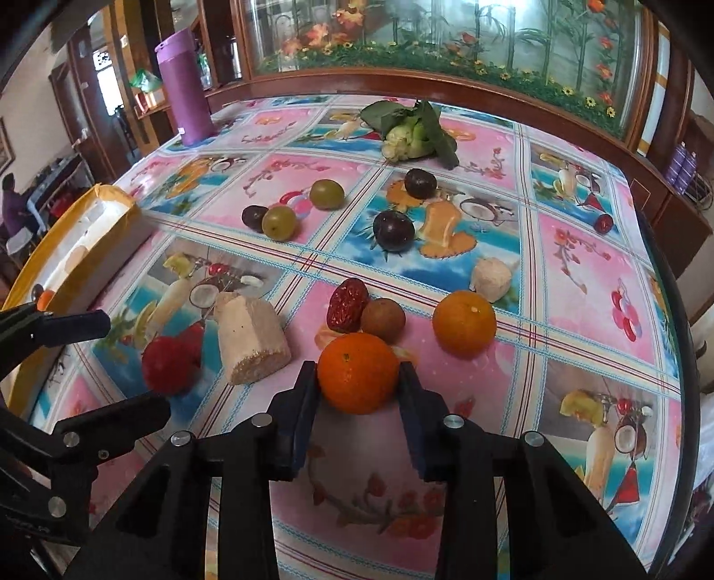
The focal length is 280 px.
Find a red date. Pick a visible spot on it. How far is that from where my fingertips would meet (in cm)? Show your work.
Where the fingertips would meet: at (357, 373), depth ≈ 12.9 cm
Red date: at (347, 304), depth ≈ 13.5 cm
Forward = object depth - fingertip depth = 13.5 - 12.9 = 0.6 cm
Right of the fingertips ≈ -0.5 cm
Down from the fingertips ≈ -3.3 cm
Distance = √(forward² + right² + down²) = √(0.6² + (-0.5)² + (-3.3)²) = 3.4 cm
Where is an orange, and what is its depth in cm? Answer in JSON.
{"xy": [358, 372], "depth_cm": 10.1}
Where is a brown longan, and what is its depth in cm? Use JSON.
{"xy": [383, 319], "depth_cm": 12.5}
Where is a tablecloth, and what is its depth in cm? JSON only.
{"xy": [580, 277], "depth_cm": 15.8}
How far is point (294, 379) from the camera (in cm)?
12.8
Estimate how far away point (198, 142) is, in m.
0.35
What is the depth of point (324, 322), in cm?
14.7
